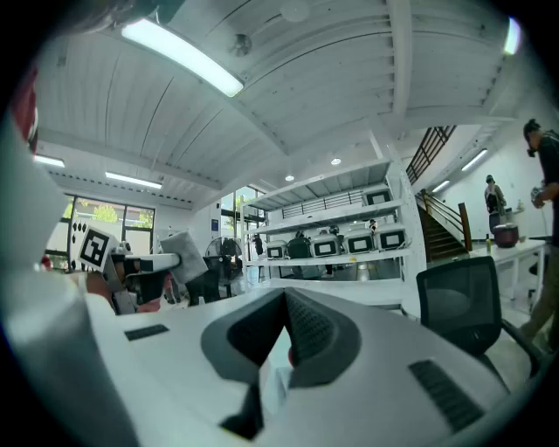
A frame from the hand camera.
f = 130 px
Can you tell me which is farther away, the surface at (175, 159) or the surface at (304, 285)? The surface at (175, 159)
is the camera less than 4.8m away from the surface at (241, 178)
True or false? True
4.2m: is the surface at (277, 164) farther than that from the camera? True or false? False
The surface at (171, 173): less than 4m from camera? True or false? True
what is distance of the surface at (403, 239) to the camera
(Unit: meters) 0.98m
